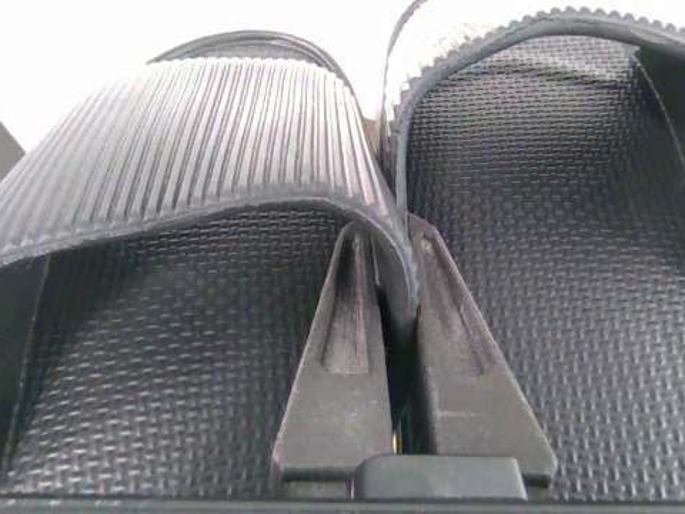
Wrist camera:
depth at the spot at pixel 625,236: 166 mm
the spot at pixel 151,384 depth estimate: 154 mm
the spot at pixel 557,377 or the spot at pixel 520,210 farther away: the spot at pixel 520,210
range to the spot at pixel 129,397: 151 mm
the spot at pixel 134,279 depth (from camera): 169 mm
